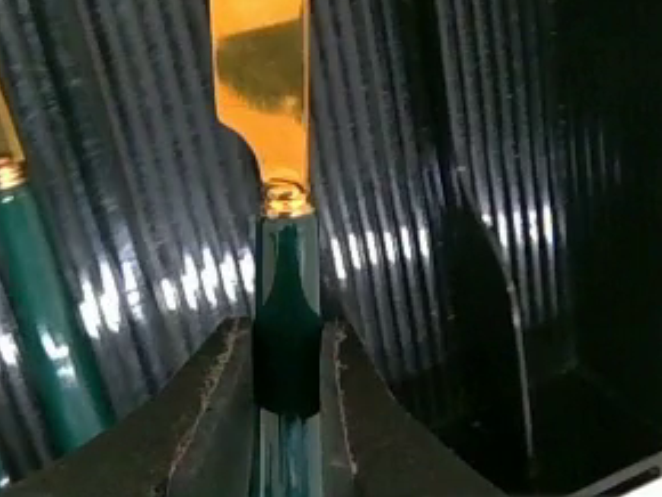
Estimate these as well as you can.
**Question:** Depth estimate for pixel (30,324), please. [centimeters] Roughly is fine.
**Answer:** 20 cm

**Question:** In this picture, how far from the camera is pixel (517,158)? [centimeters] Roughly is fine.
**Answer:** 25 cm

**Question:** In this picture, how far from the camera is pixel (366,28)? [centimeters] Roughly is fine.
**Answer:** 22 cm

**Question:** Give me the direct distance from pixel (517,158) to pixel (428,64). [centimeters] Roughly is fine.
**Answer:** 4 cm

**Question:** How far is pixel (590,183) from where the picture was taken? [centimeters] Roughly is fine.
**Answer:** 25 cm

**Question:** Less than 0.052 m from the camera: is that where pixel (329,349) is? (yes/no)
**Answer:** no

